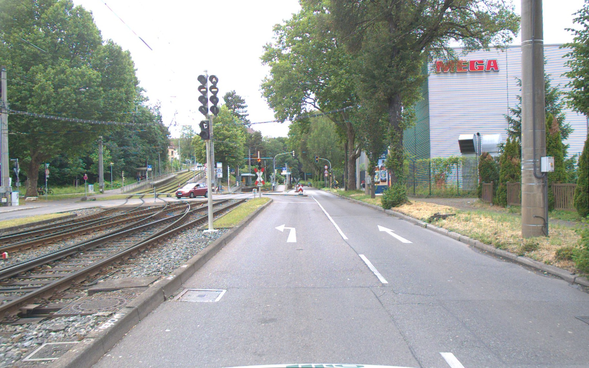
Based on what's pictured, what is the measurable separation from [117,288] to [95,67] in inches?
2036

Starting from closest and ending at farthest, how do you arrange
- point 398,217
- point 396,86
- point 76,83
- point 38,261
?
point 38,261 → point 398,217 → point 396,86 → point 76,83

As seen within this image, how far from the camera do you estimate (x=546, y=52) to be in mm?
11286

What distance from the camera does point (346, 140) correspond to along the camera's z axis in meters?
54.0

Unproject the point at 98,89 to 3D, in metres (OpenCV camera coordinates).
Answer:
(-20.43, -8.93, 50.42)

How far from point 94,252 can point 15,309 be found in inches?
228

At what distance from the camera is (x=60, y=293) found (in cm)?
693

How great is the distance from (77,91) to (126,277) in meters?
45.6

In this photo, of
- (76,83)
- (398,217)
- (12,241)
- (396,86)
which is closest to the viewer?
(12,241)

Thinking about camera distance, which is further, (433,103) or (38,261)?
(433,103)

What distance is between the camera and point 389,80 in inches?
933

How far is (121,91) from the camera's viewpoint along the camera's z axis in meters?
53.8

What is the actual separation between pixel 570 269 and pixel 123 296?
698 centimetres

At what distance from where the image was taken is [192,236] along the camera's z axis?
551 inches

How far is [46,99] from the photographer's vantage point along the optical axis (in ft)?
155

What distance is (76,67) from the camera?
174ft

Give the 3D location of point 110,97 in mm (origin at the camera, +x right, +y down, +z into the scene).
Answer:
(-19990, -8397, 52477)

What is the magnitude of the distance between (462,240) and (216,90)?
26.1 ft

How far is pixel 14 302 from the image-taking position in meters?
6.70

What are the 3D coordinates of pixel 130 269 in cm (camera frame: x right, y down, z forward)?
(-307, 153, 897)

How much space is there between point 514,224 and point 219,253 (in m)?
8.03

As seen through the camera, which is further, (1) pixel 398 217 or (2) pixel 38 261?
(1) pixel 398 217

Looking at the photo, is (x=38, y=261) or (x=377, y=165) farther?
(x=377, y=165)
